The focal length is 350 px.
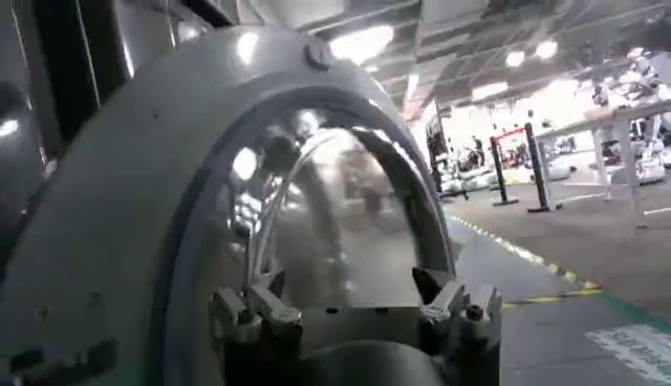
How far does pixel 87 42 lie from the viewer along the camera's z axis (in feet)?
0.870

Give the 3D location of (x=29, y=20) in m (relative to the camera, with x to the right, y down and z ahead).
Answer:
(-0.199, -0.115, 0.224)

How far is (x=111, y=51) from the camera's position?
0.282 m

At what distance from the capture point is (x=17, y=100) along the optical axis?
0.673 ft

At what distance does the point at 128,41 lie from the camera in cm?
29.7

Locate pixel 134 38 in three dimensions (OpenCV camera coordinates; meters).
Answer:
(-0.179, -0.141, 0.305)

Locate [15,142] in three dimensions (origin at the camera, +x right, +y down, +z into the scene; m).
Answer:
(-0.185, -0.032, 0.198)

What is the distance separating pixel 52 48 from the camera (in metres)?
0.244

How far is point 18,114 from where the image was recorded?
20.4 cm

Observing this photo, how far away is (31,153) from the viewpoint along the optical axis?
20.9 centimetres

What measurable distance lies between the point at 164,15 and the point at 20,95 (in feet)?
0.589

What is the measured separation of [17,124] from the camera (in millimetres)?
202

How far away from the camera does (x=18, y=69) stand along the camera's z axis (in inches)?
8.28
